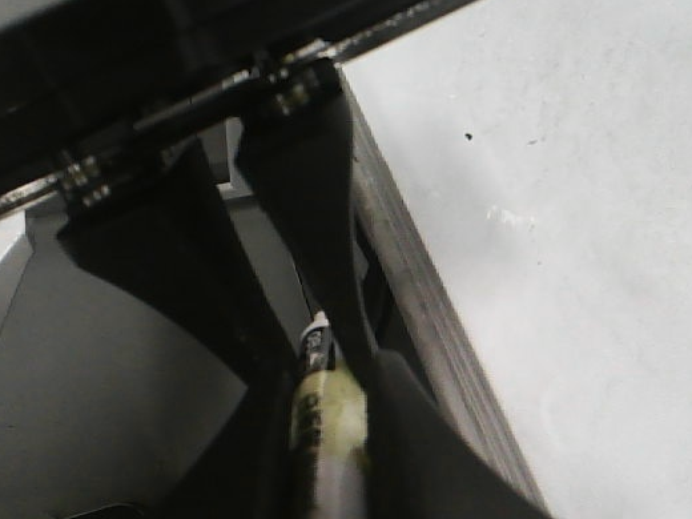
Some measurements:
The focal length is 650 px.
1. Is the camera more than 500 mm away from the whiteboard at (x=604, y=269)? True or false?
False
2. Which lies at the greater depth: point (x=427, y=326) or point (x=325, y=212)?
Point (x=427, y=326)
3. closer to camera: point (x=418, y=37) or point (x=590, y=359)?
Point (x=590, y=359)
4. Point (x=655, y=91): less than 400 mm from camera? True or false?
True
